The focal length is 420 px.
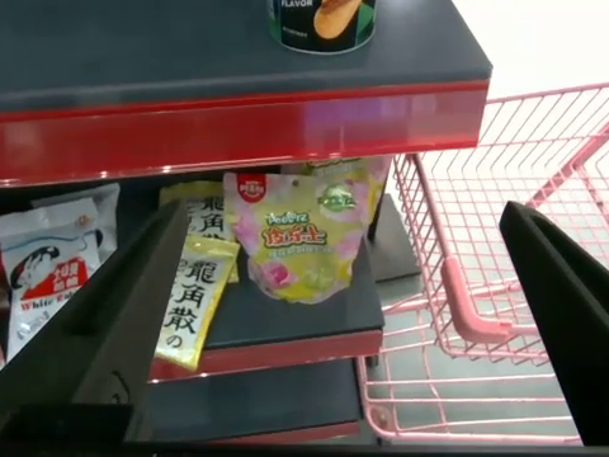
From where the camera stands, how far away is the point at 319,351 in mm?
579

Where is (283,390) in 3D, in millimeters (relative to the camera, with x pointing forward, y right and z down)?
(888, -45, 346)

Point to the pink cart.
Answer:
(566, 229)

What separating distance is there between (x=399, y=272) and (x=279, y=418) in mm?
536

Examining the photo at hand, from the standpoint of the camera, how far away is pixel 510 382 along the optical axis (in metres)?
1.005

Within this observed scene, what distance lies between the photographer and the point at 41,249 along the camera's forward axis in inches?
22.58

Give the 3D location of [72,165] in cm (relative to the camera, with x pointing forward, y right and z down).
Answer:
(23.6, -13.2, -3.6)

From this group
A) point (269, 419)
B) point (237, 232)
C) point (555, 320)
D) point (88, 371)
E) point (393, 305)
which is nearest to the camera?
point (88, 371)

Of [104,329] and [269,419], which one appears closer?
[104,329]

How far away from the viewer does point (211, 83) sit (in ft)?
0.748

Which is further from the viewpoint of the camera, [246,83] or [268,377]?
[268,377]

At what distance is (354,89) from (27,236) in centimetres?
54.8

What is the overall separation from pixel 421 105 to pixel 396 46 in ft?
0.130

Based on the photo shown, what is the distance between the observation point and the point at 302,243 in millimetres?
512

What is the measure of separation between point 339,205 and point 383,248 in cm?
77.0

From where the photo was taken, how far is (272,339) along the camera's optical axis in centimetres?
56.1

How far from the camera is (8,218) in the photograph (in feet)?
1.904

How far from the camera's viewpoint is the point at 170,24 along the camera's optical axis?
0.265m
